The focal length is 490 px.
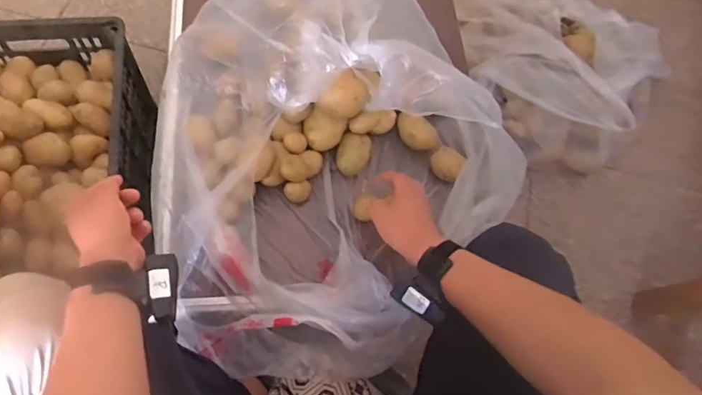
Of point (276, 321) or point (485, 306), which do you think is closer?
point (485, 306)

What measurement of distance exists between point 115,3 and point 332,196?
0.89 m

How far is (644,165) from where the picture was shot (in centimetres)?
119.6

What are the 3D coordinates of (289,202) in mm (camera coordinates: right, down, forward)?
(-99, 7, 772)

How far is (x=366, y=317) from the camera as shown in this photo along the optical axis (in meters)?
0.69

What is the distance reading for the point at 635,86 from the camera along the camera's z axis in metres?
1.22

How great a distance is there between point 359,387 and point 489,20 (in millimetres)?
893

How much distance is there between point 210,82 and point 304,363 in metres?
0.46

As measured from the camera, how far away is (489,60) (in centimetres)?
109.9

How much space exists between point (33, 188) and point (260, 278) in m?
0.43

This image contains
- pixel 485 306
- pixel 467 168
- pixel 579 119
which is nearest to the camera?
pixel 485 306

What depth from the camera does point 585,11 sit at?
130.8 cm

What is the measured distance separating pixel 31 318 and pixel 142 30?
91.2cm

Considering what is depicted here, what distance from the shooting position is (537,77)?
1.10 m

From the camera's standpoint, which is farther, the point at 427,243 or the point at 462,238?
the point at 462,238

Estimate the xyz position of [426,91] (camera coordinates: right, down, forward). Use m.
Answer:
(0.097, -0.142, 0.660)

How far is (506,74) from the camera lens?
43.53 inches

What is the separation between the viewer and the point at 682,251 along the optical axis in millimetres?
1175

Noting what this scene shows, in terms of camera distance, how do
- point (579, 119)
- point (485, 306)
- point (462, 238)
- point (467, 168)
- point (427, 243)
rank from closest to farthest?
point (485, 306) → point (427, 243) → point (462, 238) → point (467, 168) → point (579, 119)

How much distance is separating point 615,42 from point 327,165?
859 mm

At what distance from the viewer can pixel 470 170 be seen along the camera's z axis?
2.599 feet

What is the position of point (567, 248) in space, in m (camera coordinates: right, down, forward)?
(0.470, 0.111, 1.152)

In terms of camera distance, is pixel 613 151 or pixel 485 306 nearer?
pixel 485 306
